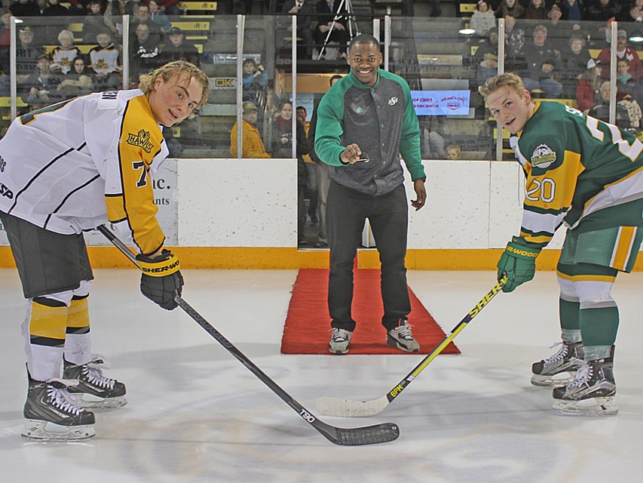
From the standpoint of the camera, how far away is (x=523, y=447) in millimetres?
2156

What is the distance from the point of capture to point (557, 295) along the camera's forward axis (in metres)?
4.90

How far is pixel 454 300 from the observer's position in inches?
184

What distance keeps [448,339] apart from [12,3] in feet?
20.7

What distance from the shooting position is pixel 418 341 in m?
3.50

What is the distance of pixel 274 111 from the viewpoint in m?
6.19

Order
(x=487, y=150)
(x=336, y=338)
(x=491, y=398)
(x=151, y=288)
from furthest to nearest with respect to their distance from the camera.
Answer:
(x=487, y=150) → (x=336, y=338) → (x=491, y=398) → (x=151, y=288)

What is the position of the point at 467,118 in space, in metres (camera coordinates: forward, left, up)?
(6.19, -1.16, 0.98)

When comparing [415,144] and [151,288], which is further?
[415,144]

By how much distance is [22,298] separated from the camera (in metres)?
4.68

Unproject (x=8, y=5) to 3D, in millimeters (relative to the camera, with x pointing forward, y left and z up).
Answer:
(7353, 2948, 2220)

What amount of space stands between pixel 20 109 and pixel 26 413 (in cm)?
464

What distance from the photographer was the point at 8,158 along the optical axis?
2168mm

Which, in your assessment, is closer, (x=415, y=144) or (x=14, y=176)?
(x=14, y=176)

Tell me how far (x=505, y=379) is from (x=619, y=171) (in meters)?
0.90

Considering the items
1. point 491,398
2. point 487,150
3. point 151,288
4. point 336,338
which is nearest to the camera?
point 151,288

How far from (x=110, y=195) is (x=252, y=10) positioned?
248 inches

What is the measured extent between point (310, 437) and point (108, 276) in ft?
12.2

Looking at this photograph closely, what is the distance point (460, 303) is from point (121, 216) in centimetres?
290

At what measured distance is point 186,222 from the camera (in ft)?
19.6

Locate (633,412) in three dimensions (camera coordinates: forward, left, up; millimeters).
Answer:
(2486, -994, -544)

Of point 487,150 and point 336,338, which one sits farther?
point 487,150

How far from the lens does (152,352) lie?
132 inches
